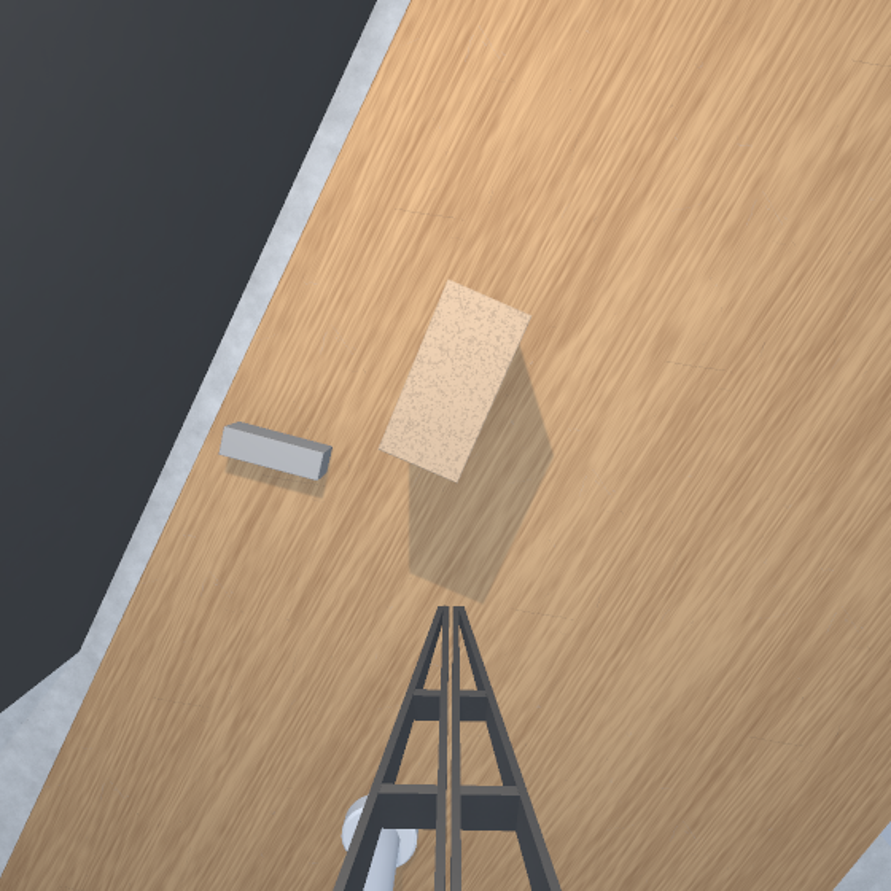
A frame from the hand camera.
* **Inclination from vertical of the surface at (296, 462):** 90 deg
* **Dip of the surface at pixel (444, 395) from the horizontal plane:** 0 deg
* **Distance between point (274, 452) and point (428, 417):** 24 centimetres
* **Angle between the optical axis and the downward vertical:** 11 deg
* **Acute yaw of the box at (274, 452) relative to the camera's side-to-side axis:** 15 deg
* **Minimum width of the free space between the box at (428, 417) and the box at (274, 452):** 9 centimetres
